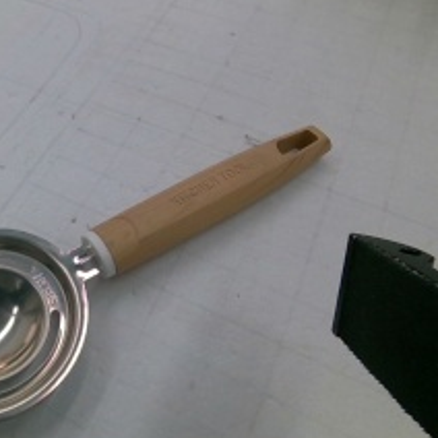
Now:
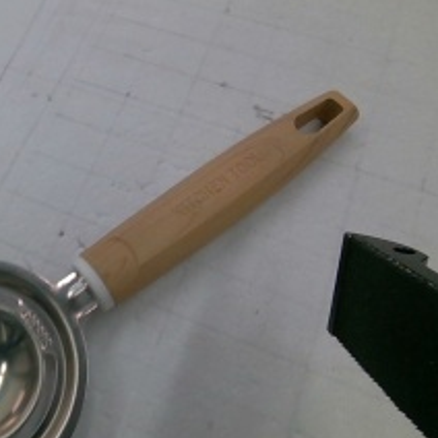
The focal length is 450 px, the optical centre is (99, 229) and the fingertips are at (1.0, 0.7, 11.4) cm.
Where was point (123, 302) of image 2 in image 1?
[122, 275]
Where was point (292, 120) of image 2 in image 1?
[274, 143]
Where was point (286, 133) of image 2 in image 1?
[269, 152]
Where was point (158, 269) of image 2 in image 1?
[154, 250]
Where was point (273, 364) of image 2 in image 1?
[251, 339]
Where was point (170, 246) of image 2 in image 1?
[166, 227]
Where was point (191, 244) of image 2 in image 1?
[184, 229]
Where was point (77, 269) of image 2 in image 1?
[86, 239]
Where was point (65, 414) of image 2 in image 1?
[61, 361]
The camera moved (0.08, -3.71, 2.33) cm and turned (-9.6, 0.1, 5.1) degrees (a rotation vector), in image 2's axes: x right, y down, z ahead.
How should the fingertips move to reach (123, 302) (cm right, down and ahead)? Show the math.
Same point in image 1: (122, 275)
Lens distortion: small
Without the rotation = (122, 275) rotated by (9.6, -0.1, -5.1) degrees = (122, 197)
Parallax in y = 197 - 302 = -105 px
Pixels from centre = 197 - 229 = -32 px
Depth = (focal length * move down - pixels from centre * move ahead) / parallax = (450 * (-3.71) - (-32) * 2.33) / (-105) = (-1669.5 - (-74.56)) / (-105) = -1594.94 / (-105) = 15.2 cm
Right of the camera = (x - centre x) * depth / focal length = (123 - 99) * 15.2 / 450 = 0.8 cm
Down from the camera = (y - centre y) * depth / focal length = (302 - 229) * 15.2 / 450 = 2.5 cm
From the fingertips = (right, down, depth) - fingertips = (0.8, 2.5, 15.2) - (1.0, 0.7, 11.4) = (-0.2, 1.8, 3.8) cm
Is that point where the fingertips would close? no
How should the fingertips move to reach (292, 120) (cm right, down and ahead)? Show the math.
Same point in image 1: (274, 143)
Lens distortion: small
Without the rotation = (274, 143) rotated by (9.6, -0.1, -5.1) degrees = (270, 45)
Parallax in y = 45 - 120 = -75 px
Pixels from centre = 45 - 229 = -184 px
Depth = (focal length * move down - pixels from centre * move ahead) / parallax = (450 * (-3.71) - (-184) * 2.33) / (-75) = (-1669.5 - (-428.72)) / (-75) = -1240.78 / (-75) = 16.5 cm
Right of the camera = (x - centre x) * depth / focal length = (292 - 99) * 16.5 / 450 = 7.1 cm
Down from the camera = (y - centre y) * depth / focal length = (120 - 229) * 16.5 / 450 = -4.0 cm
From the fingertips = (right, down, depth) - fingertips = (7.1, -4.0, 16.5) - (1.0, 0.7, 11.4) = (6.1, -4.7, 5.1) cm
Is that point where the fingertips would close? no
